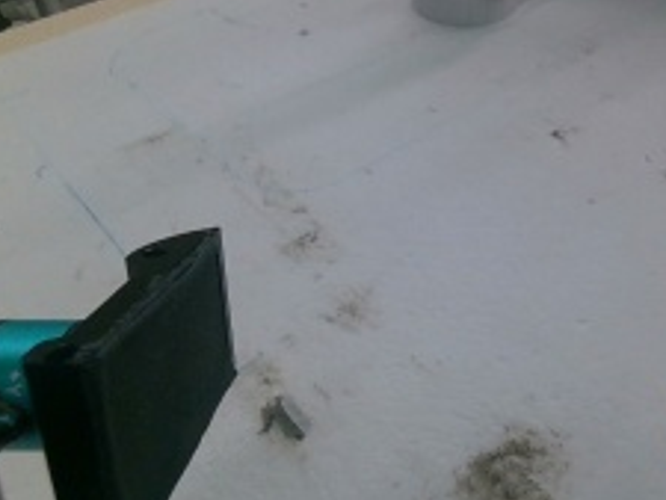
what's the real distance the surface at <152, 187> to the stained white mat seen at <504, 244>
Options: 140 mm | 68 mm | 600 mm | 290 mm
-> 140 mm
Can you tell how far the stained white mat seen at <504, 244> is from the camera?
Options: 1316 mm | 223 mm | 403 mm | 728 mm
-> 223 mm
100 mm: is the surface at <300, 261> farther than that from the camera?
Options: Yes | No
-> Yes
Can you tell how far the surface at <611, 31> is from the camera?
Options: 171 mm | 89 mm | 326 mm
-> 326 mm
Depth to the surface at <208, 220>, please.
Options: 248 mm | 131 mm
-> 248 mm
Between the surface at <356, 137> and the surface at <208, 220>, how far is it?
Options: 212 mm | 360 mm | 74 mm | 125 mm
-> 74 mm
